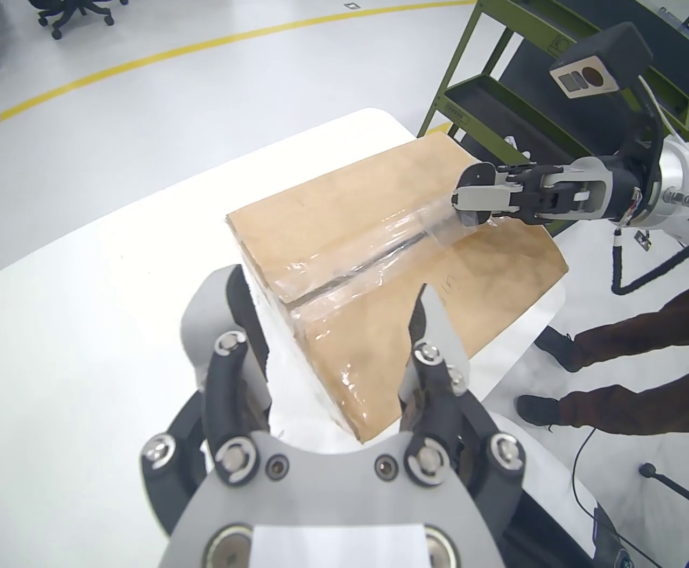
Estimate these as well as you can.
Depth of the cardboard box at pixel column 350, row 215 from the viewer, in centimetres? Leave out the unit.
26.9
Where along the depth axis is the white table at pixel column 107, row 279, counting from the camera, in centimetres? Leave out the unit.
37.6
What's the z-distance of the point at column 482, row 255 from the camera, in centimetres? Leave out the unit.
27.0
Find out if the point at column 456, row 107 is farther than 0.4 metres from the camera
Yep.
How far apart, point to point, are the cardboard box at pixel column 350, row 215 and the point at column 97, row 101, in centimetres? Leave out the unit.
196.6
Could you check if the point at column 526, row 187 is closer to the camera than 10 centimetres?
Nope.
